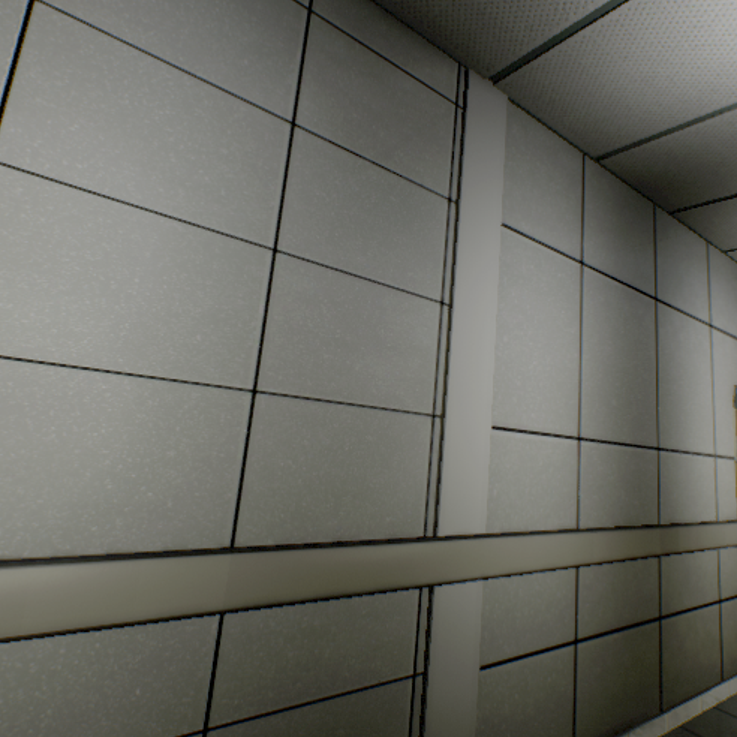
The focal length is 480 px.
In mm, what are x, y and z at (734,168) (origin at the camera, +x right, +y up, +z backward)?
(2190, 1213, -2904)

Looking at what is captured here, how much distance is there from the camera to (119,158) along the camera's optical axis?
131 cm

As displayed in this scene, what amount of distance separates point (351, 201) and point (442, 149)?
629 mm

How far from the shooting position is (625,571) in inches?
116

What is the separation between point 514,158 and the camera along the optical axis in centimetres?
247

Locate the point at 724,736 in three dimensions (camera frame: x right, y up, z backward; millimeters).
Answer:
(2067, -2126, -3123)

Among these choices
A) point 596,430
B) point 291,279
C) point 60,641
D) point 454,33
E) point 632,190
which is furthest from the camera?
point 632,190

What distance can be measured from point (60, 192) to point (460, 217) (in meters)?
1.58

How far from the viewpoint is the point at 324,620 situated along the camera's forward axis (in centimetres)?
170

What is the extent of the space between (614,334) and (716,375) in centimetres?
156

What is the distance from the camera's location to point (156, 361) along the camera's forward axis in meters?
1.37

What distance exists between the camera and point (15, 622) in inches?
44.8

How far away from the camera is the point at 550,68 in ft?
7.21

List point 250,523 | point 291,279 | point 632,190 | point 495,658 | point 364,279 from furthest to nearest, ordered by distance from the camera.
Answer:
point 632,190 → point 495,658 → point 364,279 → point 291,279 → point 250,523

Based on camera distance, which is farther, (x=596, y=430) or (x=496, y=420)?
(x=596, y=430)

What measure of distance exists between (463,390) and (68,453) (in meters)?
1.50

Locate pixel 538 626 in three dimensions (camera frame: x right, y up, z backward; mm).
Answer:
(793, -1204, -2427)

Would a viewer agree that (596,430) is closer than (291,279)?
No

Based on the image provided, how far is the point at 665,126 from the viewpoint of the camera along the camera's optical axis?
2562 millimetres

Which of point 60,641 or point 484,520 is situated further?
point 484,520

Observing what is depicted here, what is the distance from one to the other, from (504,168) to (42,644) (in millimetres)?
2575

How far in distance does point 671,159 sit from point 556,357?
1.45m

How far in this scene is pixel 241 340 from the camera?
153 cm
